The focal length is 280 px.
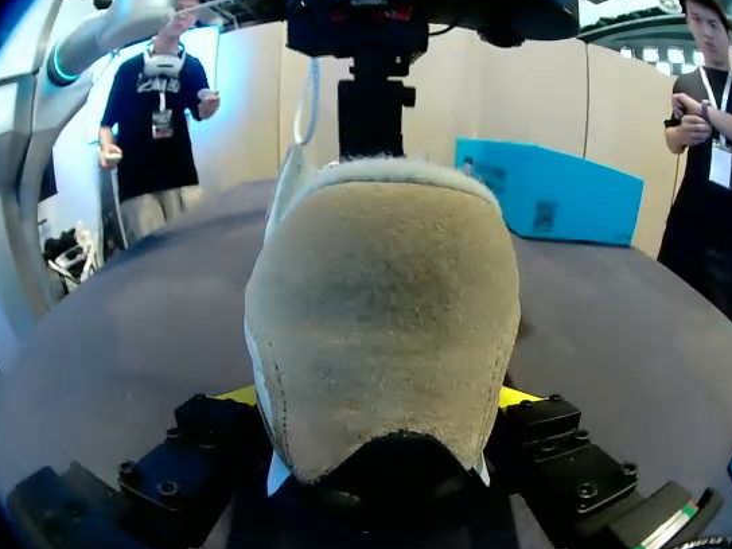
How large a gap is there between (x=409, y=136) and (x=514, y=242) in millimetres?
1432

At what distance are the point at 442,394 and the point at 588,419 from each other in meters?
0.133

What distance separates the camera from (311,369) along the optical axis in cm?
6.1

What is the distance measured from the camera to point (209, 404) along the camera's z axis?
75 millimetres

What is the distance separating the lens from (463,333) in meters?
0.060

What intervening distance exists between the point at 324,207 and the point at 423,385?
44 millimetres

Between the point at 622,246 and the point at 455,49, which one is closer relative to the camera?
the point at 622,246

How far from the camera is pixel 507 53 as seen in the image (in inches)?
49.66

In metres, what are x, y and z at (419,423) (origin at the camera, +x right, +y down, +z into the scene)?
(0.012, 0.035, 0.060)

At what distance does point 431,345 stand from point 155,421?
15.9 centimetres

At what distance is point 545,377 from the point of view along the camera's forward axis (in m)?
0.146

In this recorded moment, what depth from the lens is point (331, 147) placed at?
1.656m

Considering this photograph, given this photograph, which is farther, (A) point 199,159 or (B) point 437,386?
(A) point 199,159

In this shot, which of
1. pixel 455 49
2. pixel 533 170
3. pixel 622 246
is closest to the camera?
pixel 533 170

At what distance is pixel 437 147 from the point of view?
5.286 ft

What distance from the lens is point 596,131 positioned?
4.161 feet

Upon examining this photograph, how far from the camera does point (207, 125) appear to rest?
1614 millimetres

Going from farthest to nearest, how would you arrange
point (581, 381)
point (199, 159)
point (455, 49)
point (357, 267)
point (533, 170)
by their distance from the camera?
point (199, 159) → point (455, 49) → point (533, 170) → point (581, 381) → point (357, 267)

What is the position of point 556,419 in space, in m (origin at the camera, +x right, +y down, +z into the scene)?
(0.055, 0.042, 0.061)

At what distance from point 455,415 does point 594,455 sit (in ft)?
0.146

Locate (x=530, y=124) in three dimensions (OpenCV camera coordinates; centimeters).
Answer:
(107.8, -100.9, 145.6)

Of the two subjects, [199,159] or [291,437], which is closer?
[291,437]
